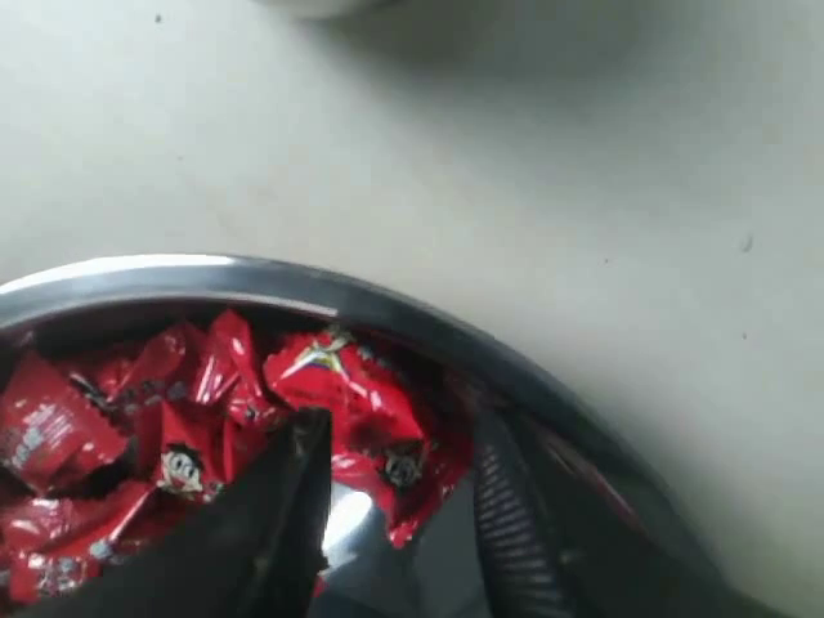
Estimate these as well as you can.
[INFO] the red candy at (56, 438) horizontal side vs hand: left
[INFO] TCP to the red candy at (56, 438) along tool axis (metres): 0.023
